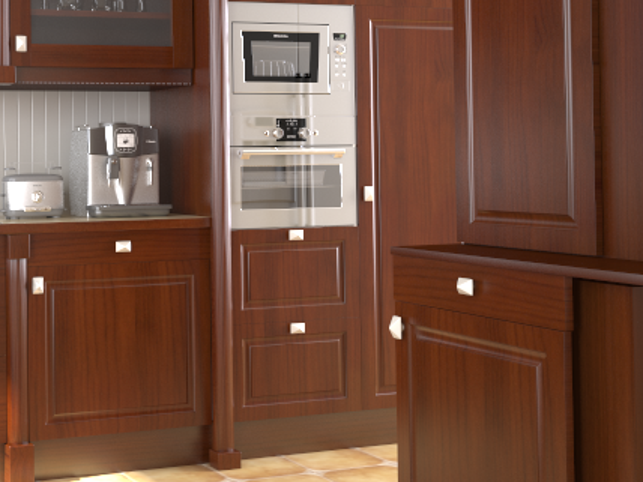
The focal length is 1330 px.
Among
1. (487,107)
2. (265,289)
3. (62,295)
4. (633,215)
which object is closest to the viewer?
(633,215)

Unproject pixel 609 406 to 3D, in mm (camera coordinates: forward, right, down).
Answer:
(2566, 528, 302)

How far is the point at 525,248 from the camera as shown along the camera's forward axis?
2.94 meters

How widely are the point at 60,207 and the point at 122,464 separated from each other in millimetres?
859

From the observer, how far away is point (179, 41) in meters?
4.41

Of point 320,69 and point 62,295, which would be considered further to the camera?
point 320,69

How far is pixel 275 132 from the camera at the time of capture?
446 cm

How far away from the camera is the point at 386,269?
4.69 meters

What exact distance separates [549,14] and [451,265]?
0.57 metres

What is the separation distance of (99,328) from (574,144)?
6.37ft

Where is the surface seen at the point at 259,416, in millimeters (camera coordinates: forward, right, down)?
(4493, -211, 582)

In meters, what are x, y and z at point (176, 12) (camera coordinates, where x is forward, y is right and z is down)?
(4.40, -0.49, -0.77)

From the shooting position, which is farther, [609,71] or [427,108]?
[427,108]

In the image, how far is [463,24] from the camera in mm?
3106

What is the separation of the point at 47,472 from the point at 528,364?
203 cm

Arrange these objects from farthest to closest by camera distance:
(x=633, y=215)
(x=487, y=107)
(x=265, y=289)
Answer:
(x=265, y=289)
(x=487, y=107)
(x=633, y=215)

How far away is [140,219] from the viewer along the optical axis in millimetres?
4218

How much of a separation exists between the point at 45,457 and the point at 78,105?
4.24 ft

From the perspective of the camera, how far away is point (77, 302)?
4.18 m

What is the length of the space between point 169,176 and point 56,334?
2.68 feet

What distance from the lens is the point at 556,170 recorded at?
283 cm

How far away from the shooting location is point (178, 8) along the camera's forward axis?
4.41 m

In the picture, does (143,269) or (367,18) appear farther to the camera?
(367,18)
